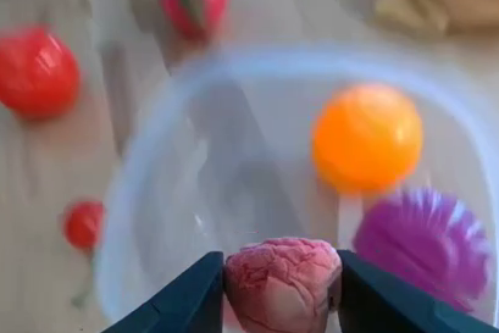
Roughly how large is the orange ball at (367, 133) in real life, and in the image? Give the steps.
Physical size ≈ 5.3 cm
Opposite edges: (367, 84), (367, 192)
Apparent size = 192 - 84 = 108 px
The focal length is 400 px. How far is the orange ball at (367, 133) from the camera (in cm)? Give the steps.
Distance = focal length · physical size / apparent size = 400 · 5.3 / 108 = 19.6 cm
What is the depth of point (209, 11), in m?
0.27
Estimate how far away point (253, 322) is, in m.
0.10
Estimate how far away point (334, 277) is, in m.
0.10
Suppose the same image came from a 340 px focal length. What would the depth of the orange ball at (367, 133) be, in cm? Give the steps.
Distance = focal length · physical size / apparent size = 340 · 5.3 / 108 = 16.7 cm
